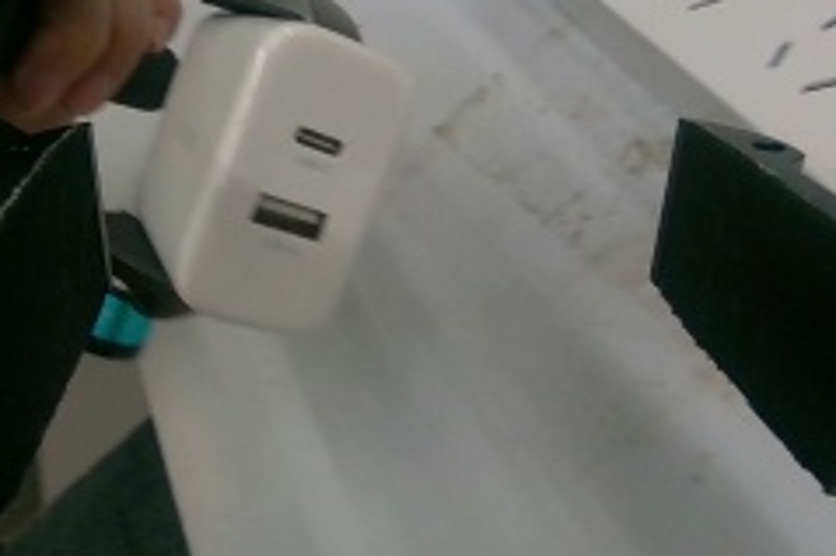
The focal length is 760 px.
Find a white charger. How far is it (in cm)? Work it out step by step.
Pixel: (253, 271)
Edges: (207, 314), (318, 30)
Size in pixels = √((318 − 207)² + (314 − 30)²) = 305 px
Physical size ≈ 5.7 cm
Depth = focal length × physical size ÷ size in pixels = 760 × 5.7 ÷ 305 = 14.2 cm
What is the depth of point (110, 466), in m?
0.393
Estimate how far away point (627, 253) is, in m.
0.199
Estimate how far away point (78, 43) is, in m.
0.193
